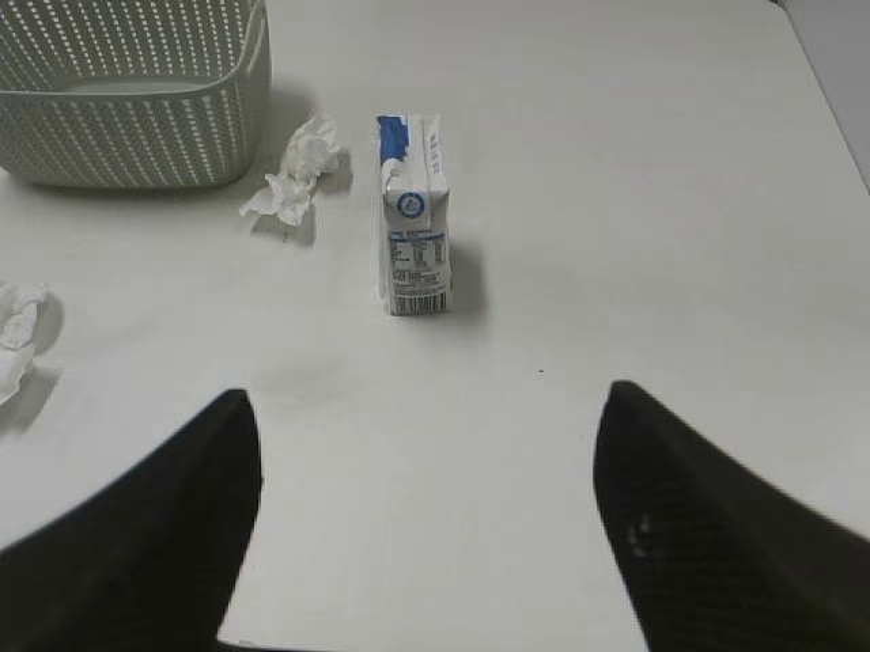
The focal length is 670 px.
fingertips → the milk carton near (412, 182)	8.0 in
